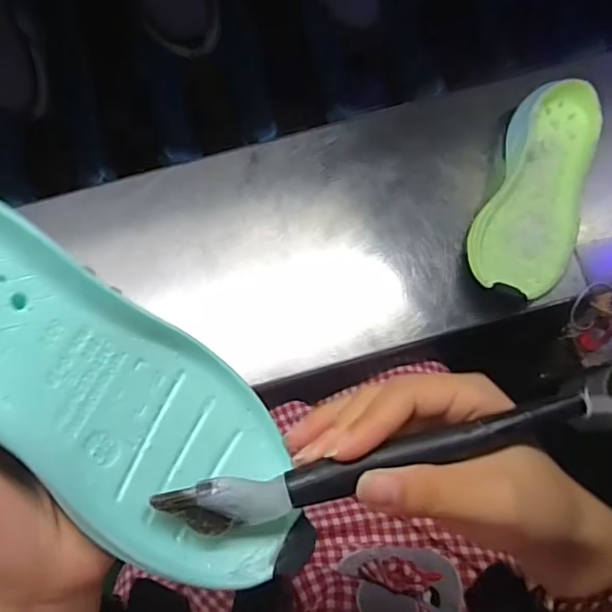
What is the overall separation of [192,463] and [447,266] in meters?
0.39

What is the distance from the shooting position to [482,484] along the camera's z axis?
217 millimetres

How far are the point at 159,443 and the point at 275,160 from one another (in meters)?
0.39

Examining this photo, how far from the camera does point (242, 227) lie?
546 millimetres

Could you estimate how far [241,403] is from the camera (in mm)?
247

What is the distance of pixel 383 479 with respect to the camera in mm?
215

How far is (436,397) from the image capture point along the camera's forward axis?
0.23m

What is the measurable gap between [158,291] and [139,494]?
320 millimetres

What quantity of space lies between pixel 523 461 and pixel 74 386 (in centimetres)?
17.8

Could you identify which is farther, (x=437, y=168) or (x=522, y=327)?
(x=522, y=327)

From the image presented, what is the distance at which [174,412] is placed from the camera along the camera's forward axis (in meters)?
0.23

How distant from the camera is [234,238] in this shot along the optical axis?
1.779 ft

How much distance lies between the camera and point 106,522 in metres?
0.20

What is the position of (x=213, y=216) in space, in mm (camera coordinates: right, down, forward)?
(-93, -87, 549)

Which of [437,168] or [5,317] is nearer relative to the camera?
[5,317]

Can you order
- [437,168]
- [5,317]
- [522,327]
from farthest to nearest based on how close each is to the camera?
[522,327]
[437,168]
[5,317]

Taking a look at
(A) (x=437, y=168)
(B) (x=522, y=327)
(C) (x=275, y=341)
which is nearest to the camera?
(C) (x=275, y=341)

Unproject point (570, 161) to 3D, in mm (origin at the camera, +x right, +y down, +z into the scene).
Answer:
(254, -140, 578)

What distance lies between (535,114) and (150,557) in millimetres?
533

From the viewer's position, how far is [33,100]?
1.907 ft

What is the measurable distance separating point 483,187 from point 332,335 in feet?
0.70

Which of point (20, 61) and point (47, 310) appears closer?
point (47, 310)

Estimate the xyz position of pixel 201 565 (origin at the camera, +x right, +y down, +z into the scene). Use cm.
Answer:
(-4.3, 10.5, 22.0)
